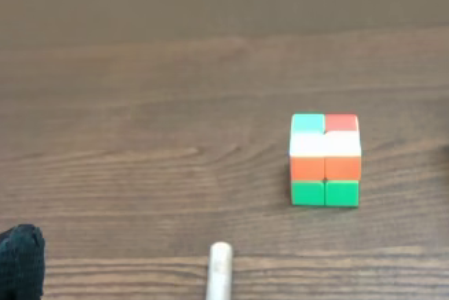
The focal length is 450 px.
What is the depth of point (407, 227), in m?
0.307
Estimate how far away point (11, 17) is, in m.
0.602
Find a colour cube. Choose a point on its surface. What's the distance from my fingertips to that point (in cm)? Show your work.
Where the fingertips would meet: at (260, 248), depth: about 9.5 cm
Colour cube: at (324, 135), depth: about 32.2 cm
Ahead = object depth - fingertip depth = 32.2 - 9.5 = 22.7 cm
Right of the fingertips: about 4.4 cm
Down from the fingertips: about -0.2 cm
Straight-line distance = sqrt(ahead^2 + right^2 + down^2) = sqrt(22.7^2 + 4.4^2 + (-0.2)^2) = 23.1 cm
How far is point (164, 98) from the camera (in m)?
0.485
